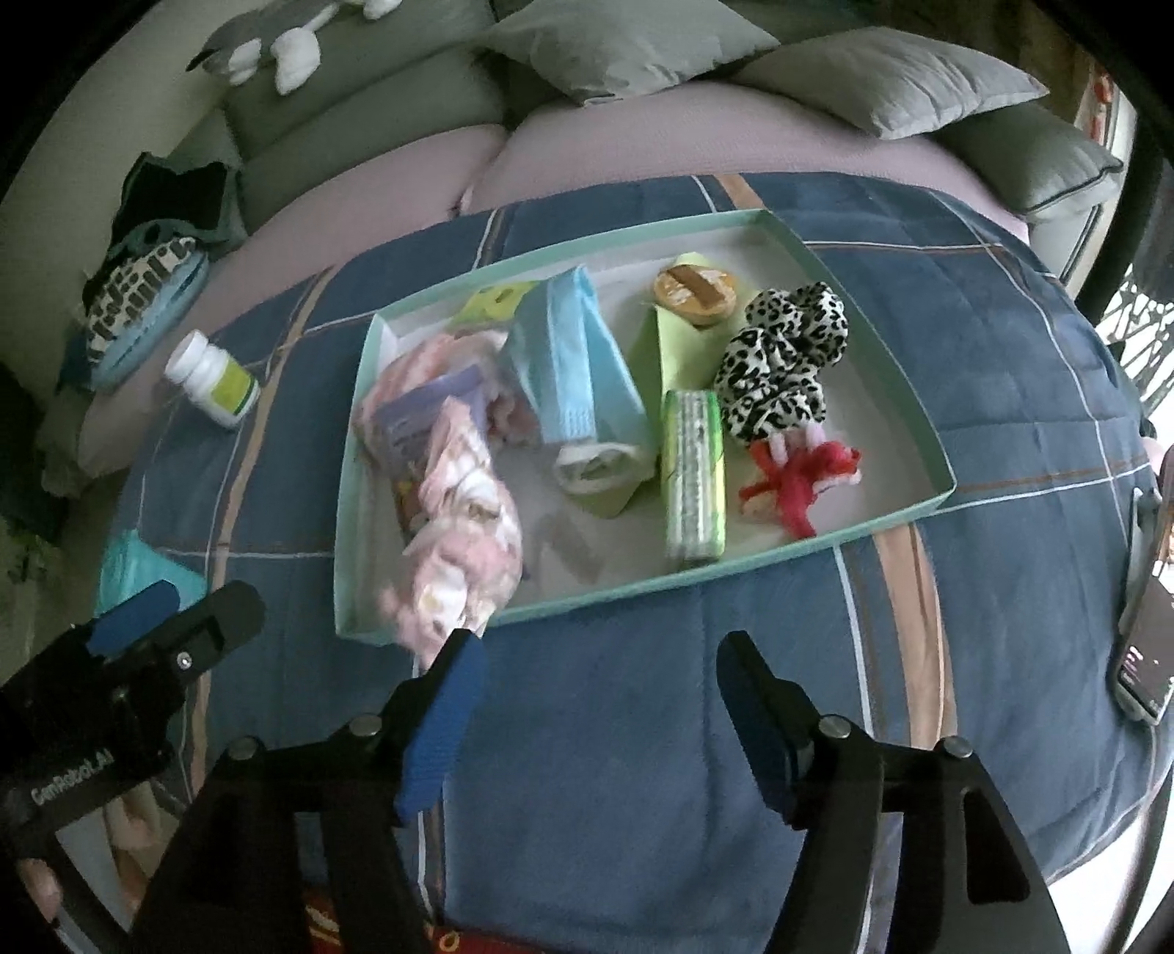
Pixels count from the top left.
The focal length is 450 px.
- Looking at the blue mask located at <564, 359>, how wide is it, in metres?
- 0.043 metres.
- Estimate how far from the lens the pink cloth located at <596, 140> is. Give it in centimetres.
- 41.2 centimetres.
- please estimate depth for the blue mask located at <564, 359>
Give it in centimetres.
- 17.4 centimetres.
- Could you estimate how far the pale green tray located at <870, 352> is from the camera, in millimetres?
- 194 millimetres.
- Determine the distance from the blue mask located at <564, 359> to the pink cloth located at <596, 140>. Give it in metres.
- 0.466 metres.
